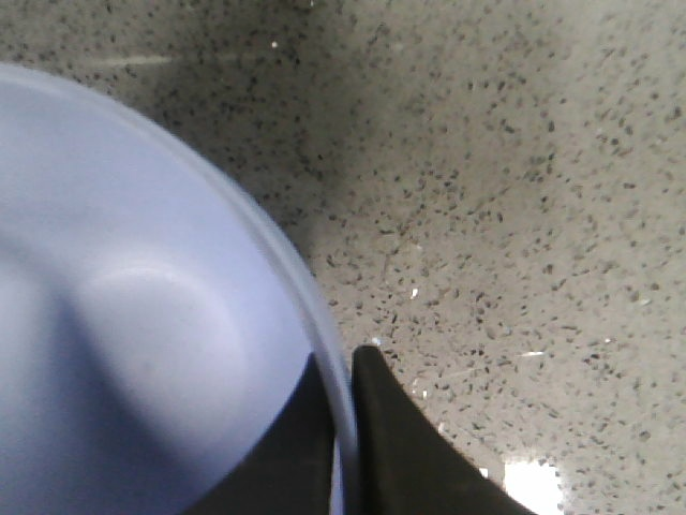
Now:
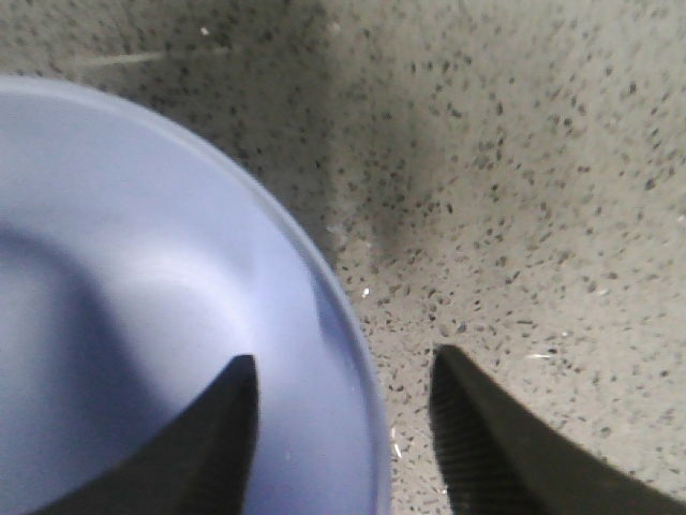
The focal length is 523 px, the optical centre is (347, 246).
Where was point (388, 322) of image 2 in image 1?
[437, 323]
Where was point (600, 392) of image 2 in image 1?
[641, 397]
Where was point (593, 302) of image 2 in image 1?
[635, 310]
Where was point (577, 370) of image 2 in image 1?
[618, 376]
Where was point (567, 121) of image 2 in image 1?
[615, 137]
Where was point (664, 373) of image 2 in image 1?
out of view
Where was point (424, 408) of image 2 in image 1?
[468, 407]
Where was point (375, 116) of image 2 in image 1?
[431, 126]
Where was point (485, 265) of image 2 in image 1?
[532, 271]
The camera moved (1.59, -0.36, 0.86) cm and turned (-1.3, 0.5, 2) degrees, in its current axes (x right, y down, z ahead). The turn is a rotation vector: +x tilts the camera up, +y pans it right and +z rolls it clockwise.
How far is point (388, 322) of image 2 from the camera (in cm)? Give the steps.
Match in image 1: (437, 323)
Lens distortion: small
Without the rotation = (437, 323) rotated by (1.3, -0.5, -2) degrees = (434, 308)
Shift in x = 434 - 388 = 46 px
Pixels from centre = 434 - 347 = 87 px
Depth = (focal length * move right - pixels from centre * move ahead) / shift = (523 * 1.59 - 87 * 0.86) / 46 = (831.57 - 74.82) / 46 = 756.75 / 46 = 16.5 cm
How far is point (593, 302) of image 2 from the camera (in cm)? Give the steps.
Match in image 1: (635, 310)
Lens distortion: small
Without the rotation = (635, 310) rotated by (1.3, -0.5, -2) degrees = (630, 288)
Shift in x = 630 - 593 = 37 px
Pixels from centre = 630 - 347 = 283 px
Depth = (focal length * move right - pixels from centre * move ahead) / shift = (523 * 1.59 - 283 * 0.86) / 37 = (831.57 - 243.38) / 37 = 588.19 / 37 = 15.9 cm
